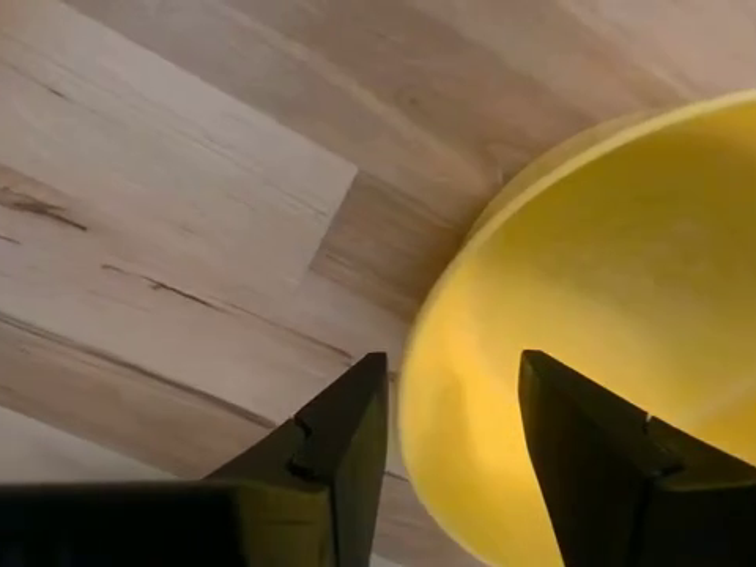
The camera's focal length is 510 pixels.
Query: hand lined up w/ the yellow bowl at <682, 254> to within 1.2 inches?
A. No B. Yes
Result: A
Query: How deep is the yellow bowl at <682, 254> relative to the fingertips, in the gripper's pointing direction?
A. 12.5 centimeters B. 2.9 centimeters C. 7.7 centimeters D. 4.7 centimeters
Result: B
